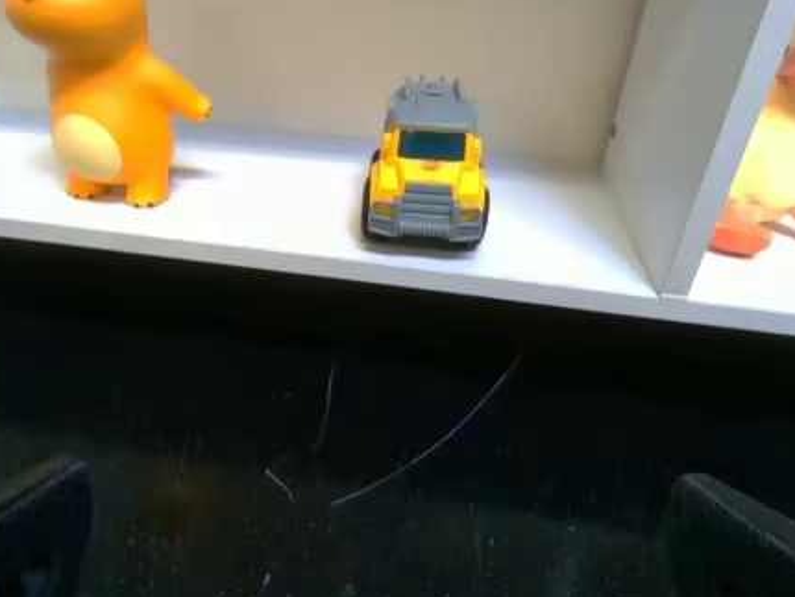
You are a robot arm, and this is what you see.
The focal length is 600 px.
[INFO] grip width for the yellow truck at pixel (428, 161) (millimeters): 54
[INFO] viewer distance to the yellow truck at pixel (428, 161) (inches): 11.4
